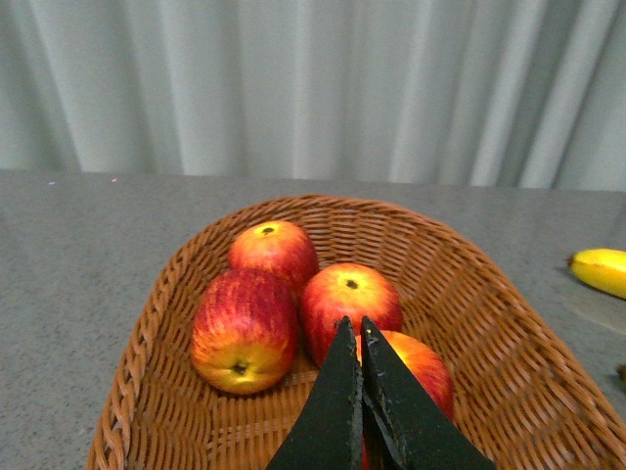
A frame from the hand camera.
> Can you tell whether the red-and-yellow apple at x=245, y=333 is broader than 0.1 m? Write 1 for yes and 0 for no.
0
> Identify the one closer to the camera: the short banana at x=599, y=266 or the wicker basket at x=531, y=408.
wicker basket
